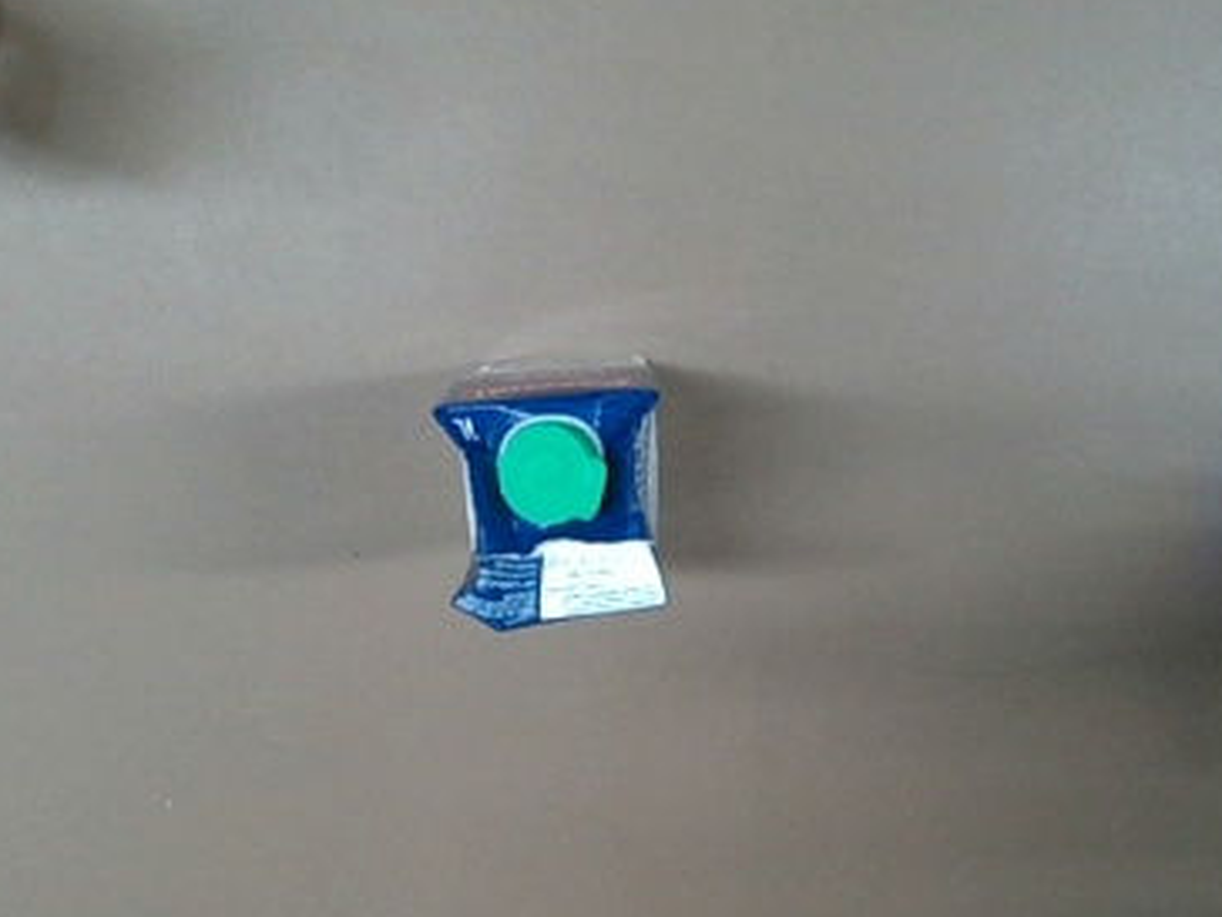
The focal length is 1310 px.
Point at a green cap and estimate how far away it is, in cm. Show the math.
Position in the image: (555, 471)
Opposite edges: (498, 471), (605, 471)
Apparent size = 605 − 498 = 107 px
Physical size ≈ 3.3 cm
Depth = focal length × physical size / apparent size = 1310 × 3.3 / 107 = 40.4 cm
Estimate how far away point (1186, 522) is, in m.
0.604
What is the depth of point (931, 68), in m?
0.563
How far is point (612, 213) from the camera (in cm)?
57.6
